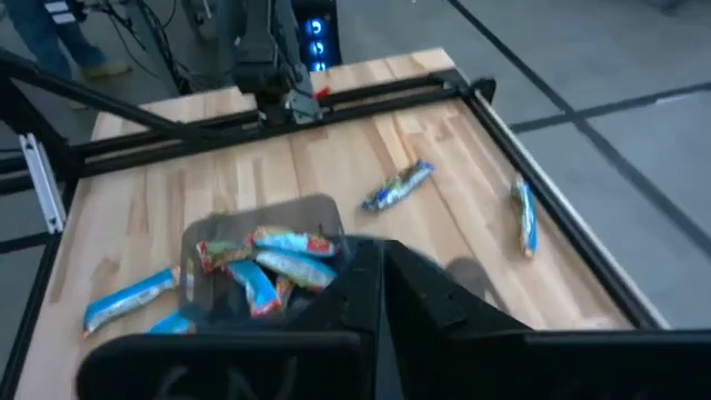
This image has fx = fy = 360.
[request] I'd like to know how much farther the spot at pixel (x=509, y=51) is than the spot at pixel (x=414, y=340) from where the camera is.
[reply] ~231.3 cm.
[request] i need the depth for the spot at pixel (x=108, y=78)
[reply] ~217.7 cm.
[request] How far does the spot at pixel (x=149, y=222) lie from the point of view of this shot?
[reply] ~56.3 cm.
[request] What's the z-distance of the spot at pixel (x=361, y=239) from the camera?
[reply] ~52.3 cm.
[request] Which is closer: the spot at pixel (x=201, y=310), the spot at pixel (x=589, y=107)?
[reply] The spot at pixel (x=201, y=310).
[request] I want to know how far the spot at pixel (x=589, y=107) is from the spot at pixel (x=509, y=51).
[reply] ~67.3 cm.
